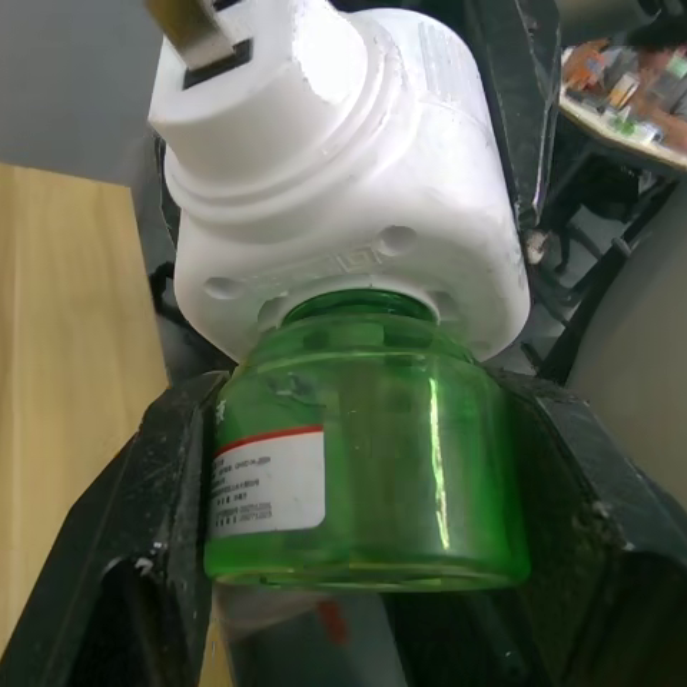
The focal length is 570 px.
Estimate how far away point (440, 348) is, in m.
0.07
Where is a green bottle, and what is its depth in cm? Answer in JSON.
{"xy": [362, 473], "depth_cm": 6.5}
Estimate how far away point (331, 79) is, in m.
0.07
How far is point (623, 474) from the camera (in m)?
0.06
